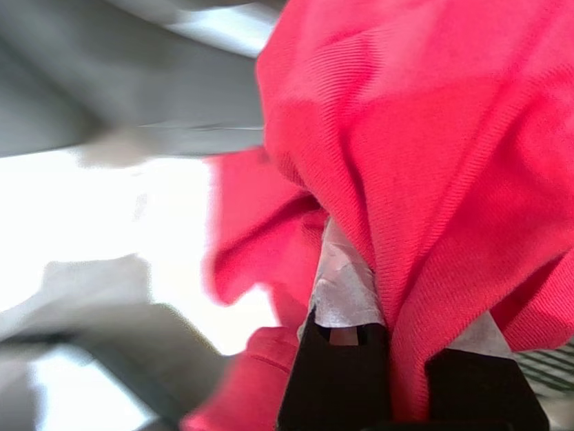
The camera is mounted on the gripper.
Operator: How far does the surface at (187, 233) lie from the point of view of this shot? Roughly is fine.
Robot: 27 inches
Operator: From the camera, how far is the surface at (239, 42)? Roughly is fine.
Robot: 16 inches
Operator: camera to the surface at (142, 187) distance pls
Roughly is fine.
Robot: 28 inches
